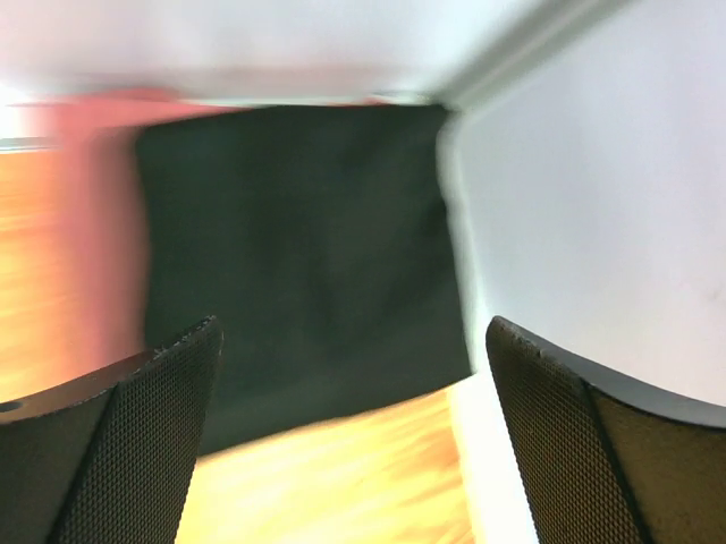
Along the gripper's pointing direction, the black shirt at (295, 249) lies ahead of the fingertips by 126 mm.
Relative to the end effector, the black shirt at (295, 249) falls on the left.
